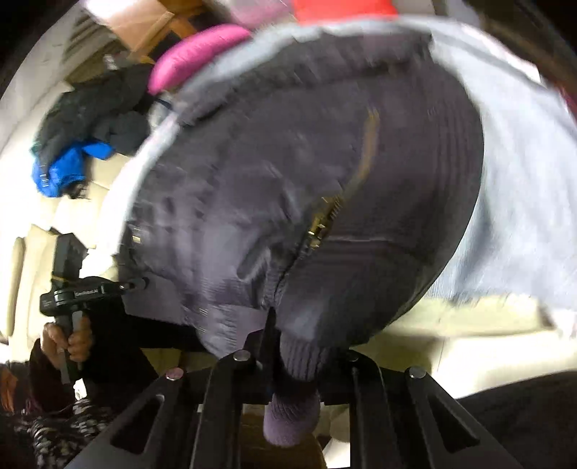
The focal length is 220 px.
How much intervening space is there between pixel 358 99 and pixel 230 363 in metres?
0.23

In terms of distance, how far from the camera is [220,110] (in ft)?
0.97

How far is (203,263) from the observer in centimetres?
19.5

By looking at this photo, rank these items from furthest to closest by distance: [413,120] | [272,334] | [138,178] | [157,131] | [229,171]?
[157,131]
[138,178]
[229,171]
[413,120]
[272,334]

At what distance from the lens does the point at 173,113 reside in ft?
2.10

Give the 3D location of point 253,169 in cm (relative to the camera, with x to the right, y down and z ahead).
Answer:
(-3.5, -7.7, 19.1)

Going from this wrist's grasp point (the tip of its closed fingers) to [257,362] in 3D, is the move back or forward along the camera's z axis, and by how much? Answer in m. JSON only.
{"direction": "back", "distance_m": 0.052}

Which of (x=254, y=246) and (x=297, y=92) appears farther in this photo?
(x=297, y=92)

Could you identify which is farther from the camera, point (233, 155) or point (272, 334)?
point (233, 155)

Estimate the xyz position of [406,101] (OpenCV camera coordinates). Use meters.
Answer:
(0.098, -0.131, 0.139)

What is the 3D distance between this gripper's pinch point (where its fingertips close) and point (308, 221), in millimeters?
63

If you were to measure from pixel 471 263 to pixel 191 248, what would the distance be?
24.7 centimetres

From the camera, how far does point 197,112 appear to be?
0.31 metres

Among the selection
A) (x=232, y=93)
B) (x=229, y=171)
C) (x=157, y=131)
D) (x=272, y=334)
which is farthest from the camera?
(x=157, y=131)

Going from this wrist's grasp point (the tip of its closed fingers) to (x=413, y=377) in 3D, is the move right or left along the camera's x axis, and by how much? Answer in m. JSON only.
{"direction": "right", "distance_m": 0.041}

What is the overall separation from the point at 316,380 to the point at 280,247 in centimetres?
9.8

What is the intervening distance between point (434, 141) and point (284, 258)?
139 mm

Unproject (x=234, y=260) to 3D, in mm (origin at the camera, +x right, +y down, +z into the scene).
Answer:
(-46, 5, 170)

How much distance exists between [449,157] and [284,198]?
0.416 feet

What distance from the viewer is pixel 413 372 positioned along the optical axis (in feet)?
0.21

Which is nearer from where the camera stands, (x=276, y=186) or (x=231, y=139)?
(x=276, y=186)

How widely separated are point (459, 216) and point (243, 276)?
0.15 metres

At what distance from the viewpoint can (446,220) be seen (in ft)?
0.34

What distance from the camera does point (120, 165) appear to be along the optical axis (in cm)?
61.2

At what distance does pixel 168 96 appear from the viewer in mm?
623

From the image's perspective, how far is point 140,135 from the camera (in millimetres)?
585

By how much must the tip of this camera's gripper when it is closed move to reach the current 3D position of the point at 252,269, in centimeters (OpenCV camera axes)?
(-3.0, -2.5, 3.1)
